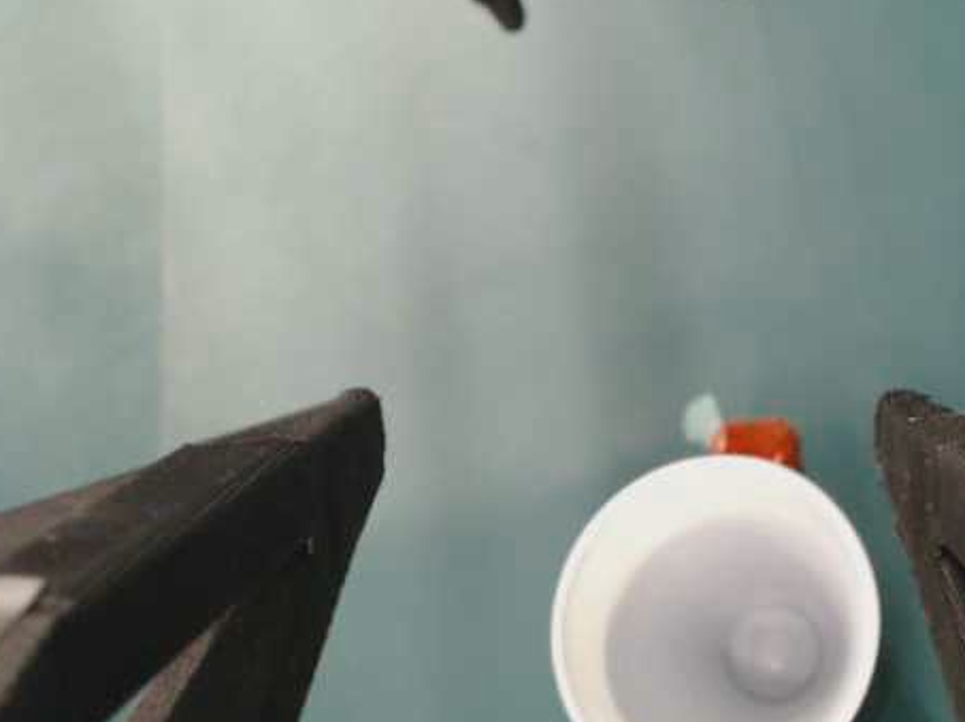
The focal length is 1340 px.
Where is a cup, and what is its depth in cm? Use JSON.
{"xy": [716, 629], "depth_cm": 38.7}
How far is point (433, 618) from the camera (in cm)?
41.7
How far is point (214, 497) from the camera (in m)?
0.084
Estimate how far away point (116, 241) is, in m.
0.493
